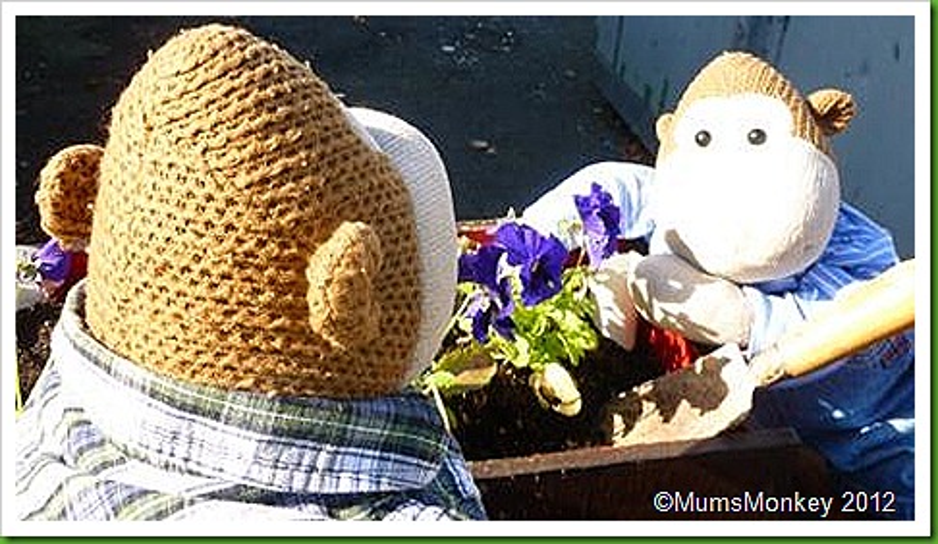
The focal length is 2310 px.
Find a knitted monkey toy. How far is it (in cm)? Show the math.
Position in the image: (246, 303)
Endpoints: (234, 516), (257, 41)
Span in the image = √((257 − 234)² + (516 − 41)²) = 476 px
Actual span ≈ 20.1 cm
Depth = focal length × actual span / span in the image = 2310 × 20.1 / 476 = 97.5 cm
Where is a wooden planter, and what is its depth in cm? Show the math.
Position in the image: (653, 471)
Endpoints: (471, 463), (838, 494)
Span in the image = √((838 − 471)² + (494 − 463)²) = 368 px
Actual span ≈ 18.8 cm
Depth = focal length × actual span / span in the image = 2310 × 18.8 / 368 = 118.0 cm
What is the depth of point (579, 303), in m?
1.272
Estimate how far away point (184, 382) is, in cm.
97.4
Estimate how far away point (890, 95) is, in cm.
152.5
